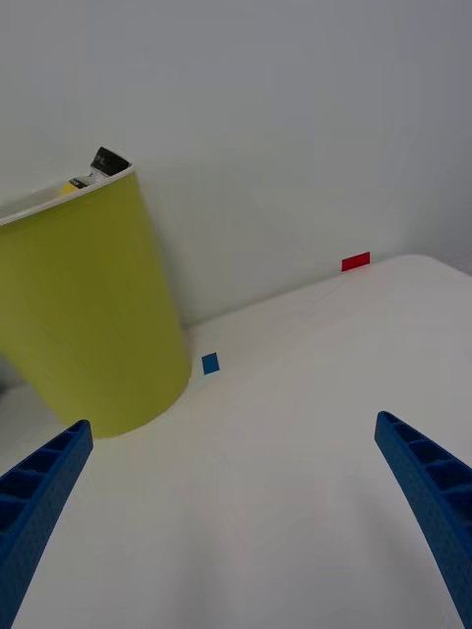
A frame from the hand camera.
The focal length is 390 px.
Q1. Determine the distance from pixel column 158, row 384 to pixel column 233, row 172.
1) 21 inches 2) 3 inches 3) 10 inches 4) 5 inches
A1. 3

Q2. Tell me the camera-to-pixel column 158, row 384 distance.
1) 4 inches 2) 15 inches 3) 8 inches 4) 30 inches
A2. 2

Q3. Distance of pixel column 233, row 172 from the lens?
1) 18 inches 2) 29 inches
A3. 1

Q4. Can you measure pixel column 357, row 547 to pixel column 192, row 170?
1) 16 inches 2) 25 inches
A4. 1

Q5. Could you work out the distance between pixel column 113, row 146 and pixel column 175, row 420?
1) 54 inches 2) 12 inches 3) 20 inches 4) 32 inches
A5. 2

